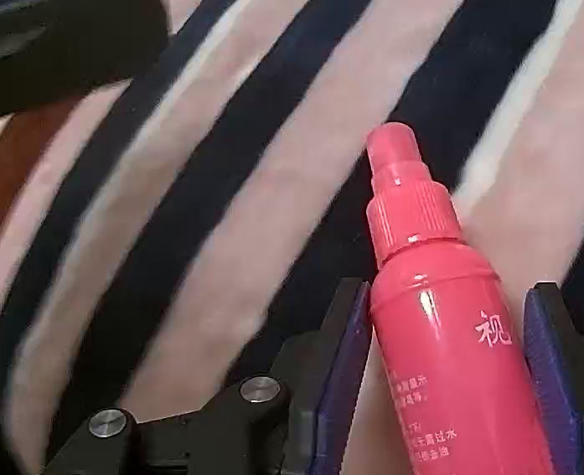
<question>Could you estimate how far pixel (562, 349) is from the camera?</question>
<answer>85 mm.</answer>
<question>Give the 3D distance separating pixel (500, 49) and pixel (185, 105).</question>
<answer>131 mm.</answer>
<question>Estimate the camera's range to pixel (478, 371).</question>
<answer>96 mm.</answer>
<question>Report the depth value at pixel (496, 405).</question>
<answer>92 mm.</answer>
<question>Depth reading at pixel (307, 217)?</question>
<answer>166 mm.</answer>
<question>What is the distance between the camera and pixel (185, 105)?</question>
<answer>214 mm.</answer>
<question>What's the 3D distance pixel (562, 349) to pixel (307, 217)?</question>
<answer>96 mm.</answer>
